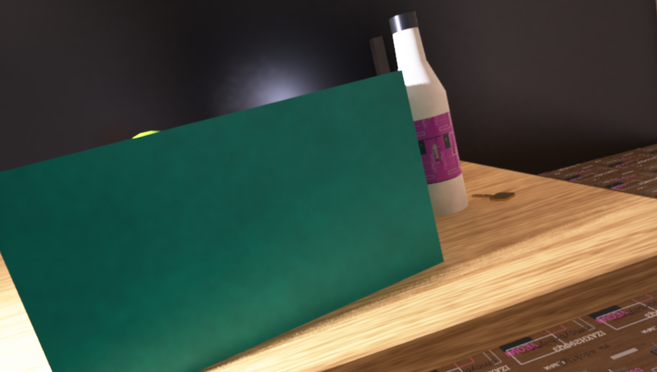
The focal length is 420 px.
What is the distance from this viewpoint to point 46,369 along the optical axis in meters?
0.371

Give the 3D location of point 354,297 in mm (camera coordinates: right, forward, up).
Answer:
(21, 346, -91)

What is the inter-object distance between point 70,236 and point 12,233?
0.031 metres

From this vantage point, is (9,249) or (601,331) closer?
(9,249)

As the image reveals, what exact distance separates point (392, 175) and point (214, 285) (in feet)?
0.533

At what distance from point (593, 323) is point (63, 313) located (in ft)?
5.640

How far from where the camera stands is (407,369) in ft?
0.926

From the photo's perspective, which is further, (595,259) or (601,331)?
(601,331)

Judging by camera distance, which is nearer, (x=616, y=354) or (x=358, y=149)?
(x=358, y=149)

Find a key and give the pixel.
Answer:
(496, 196)

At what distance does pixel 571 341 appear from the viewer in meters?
1.455

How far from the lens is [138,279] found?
11.20 inches

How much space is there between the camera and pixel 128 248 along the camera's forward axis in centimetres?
28.1

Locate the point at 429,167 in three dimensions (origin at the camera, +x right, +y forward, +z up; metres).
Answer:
(0.115, 0.485, 0.022)

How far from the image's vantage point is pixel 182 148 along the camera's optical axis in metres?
0.287

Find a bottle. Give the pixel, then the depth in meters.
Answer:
[430, 119], 0.473 meters

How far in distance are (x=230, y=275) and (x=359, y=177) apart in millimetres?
123

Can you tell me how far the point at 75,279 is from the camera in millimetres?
271

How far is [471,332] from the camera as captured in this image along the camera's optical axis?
0.286 m
